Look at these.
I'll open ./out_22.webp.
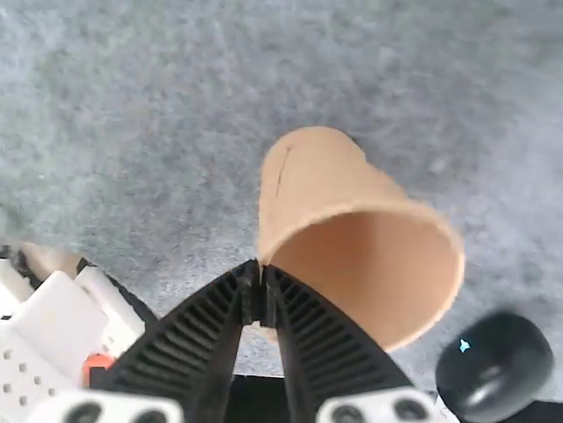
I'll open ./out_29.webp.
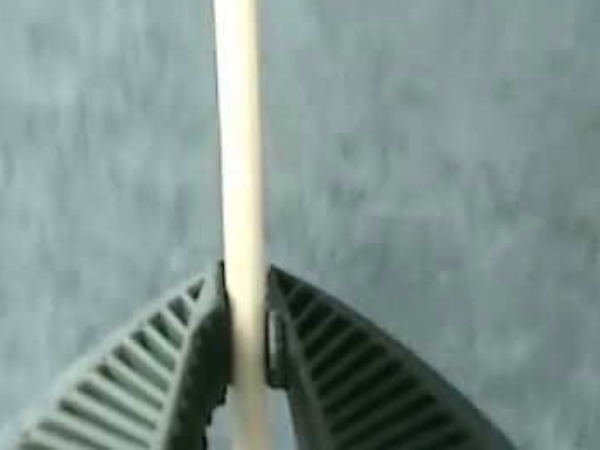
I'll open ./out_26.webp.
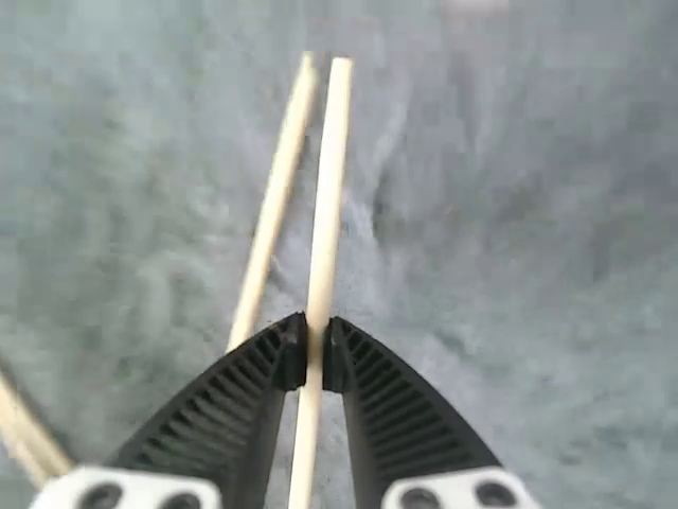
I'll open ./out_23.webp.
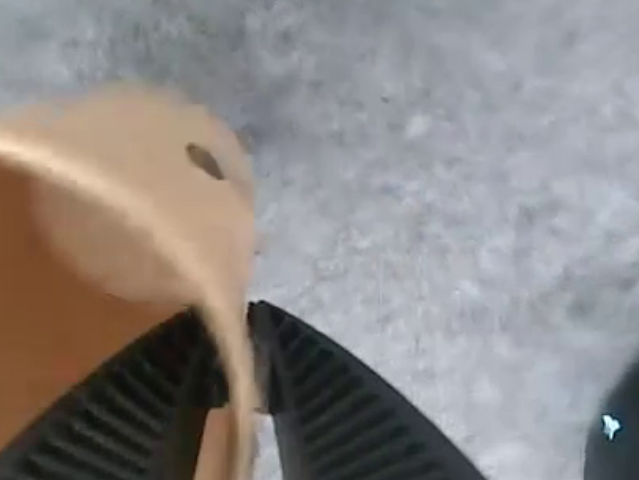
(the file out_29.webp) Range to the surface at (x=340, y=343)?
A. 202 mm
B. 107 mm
B. 107 mm
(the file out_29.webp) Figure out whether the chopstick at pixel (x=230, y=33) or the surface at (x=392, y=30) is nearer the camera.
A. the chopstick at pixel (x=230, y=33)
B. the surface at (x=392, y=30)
A. the chopstick at pixel (x=230, y=33)
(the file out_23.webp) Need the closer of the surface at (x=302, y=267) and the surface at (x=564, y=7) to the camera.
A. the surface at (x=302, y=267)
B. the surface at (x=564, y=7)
B. the surface at (x=564, y=7)
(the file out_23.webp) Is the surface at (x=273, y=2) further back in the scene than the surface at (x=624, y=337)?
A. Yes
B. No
B. No
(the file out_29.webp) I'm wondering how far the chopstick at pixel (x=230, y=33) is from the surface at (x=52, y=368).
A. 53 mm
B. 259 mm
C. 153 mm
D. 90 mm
D. 90 mm
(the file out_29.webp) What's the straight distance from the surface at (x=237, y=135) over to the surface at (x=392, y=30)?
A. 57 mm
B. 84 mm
B. 84 mm
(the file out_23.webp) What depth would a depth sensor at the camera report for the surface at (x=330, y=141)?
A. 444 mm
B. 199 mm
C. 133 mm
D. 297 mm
B. 199 mm
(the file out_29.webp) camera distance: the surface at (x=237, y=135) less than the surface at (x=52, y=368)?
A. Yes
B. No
A. Yes
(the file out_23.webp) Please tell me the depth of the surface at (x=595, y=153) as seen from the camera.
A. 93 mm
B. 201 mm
B. 201 mm
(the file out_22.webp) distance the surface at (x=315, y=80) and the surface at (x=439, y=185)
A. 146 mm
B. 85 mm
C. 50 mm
B. 85 mm
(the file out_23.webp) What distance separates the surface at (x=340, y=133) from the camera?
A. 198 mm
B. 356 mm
A. 198 mm
